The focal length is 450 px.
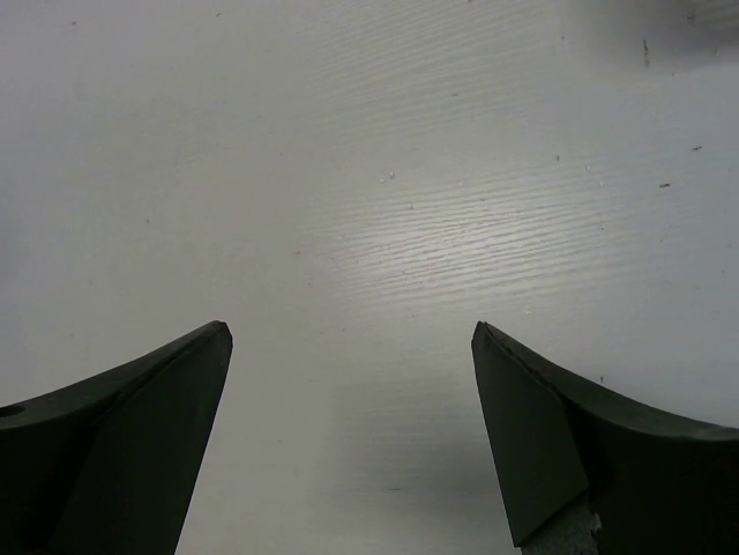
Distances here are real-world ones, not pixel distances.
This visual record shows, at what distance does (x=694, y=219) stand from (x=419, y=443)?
0.175 m

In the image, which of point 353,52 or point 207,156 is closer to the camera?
point 353,52

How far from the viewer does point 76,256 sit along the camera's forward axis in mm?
351

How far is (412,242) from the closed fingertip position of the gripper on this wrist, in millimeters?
120

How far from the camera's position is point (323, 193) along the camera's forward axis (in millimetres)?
281

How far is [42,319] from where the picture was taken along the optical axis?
0.359m

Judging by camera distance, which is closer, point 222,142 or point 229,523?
point 229,523

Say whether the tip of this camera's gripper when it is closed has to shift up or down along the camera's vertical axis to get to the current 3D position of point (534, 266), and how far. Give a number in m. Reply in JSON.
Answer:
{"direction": "up", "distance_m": 0.026}

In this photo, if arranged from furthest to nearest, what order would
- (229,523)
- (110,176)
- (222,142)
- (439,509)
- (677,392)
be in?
(110,176)
(222,142)
(229,523)
(439,509)
(677,392)

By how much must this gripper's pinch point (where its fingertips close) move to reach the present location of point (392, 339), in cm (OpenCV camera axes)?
(1.9, 1.4, 10.7)

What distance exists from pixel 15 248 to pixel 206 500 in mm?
273

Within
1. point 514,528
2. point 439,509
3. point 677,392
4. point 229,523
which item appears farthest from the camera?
point 229,523

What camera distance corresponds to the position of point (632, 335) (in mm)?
215

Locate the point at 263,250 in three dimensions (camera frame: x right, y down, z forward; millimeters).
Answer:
(-68, -22, 292)

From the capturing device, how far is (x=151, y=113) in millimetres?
338

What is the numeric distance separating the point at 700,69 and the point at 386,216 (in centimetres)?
17.0

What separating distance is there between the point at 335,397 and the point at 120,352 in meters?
0.173

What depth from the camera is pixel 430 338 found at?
0.817 ft

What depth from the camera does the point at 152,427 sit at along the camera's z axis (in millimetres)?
98

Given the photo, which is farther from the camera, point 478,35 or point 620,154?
point 478,35

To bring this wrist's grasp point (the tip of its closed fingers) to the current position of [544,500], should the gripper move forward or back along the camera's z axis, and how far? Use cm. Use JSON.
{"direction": "back", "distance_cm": 5.8}

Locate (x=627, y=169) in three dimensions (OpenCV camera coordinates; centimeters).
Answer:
(12.8, -5.7, 22.2)

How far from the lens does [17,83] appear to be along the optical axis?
39.8 cm

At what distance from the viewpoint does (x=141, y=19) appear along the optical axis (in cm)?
35.2

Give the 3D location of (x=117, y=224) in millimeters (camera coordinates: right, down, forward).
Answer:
(-191, -45, 339)

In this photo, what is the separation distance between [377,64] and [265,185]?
103 millimetres

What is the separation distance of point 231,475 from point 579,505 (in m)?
0.256
